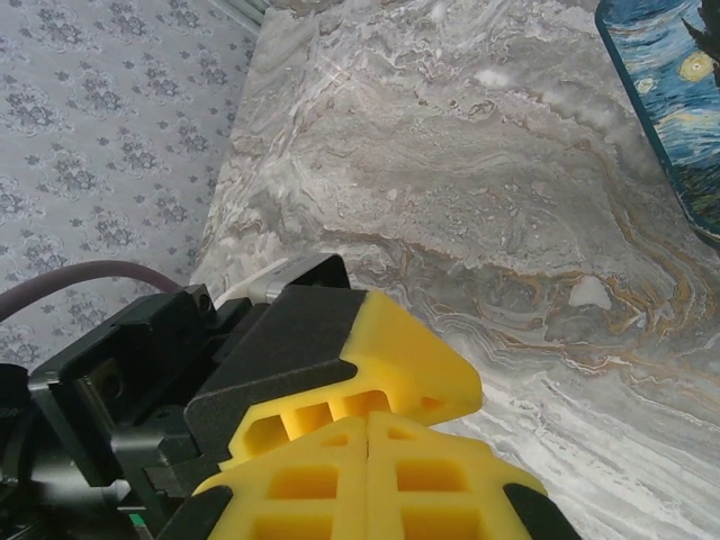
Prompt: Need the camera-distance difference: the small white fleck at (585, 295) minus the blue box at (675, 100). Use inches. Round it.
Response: About 3 in further away.

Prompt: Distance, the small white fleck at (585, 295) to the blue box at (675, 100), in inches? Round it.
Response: The distance is about 4 in.

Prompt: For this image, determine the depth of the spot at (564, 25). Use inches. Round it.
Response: It's 11 in away.

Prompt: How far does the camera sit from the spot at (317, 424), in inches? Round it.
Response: About 4 in from the camera.

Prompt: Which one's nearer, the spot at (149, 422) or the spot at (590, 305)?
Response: The spot at (149, 422), by the look of it.

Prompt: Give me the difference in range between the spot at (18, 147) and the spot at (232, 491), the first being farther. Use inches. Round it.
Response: 18 in farther.

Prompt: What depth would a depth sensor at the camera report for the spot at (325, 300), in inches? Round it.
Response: About 5 in.

